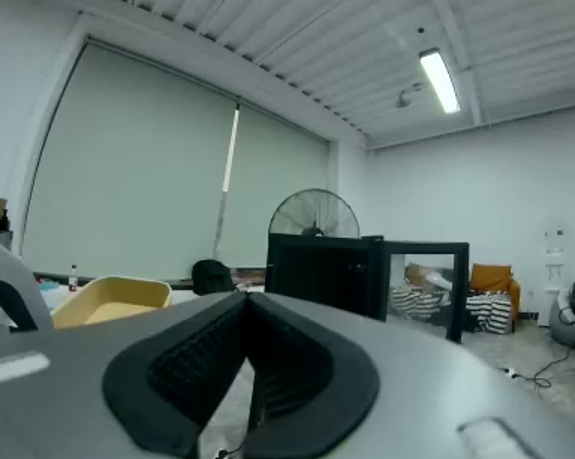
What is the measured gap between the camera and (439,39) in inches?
61.89

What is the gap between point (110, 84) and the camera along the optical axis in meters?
1.386

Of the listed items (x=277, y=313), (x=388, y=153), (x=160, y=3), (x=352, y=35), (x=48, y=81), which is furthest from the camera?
(x=388, y=153)

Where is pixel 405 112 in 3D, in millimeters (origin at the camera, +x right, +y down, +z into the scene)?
(1898, -1721, 3097)

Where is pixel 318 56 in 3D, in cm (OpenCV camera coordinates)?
(40.3, -185.2, 202.1)

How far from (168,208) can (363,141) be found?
3.628 m

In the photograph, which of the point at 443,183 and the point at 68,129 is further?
the point at 443,183

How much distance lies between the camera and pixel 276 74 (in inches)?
93.13

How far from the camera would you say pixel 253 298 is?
0.110 meters

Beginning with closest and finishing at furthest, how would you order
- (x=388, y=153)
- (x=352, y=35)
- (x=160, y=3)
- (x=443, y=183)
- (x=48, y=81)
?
(x=48, y=81) → (x=160, y=3) → (x=352, y=35) → (x=443, y=183) → (x=388, y=153)

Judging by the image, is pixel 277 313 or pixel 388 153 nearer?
pixel 277 313

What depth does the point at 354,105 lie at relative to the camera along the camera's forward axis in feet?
9.969

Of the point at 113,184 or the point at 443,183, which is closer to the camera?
the point at 113,184

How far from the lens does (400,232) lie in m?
3.680

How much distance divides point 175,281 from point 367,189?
3.530 meters

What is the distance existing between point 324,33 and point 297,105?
1.074m

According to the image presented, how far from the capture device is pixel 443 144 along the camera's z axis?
3.249m

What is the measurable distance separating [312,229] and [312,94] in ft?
6.750

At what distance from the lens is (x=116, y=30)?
1.171 m

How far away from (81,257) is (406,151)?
4714 mm

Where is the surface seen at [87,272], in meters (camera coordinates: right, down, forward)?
(-1.654, 0.452, 1.494)

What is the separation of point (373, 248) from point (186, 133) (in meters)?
2.077

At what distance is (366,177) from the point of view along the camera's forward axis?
13.445 ft
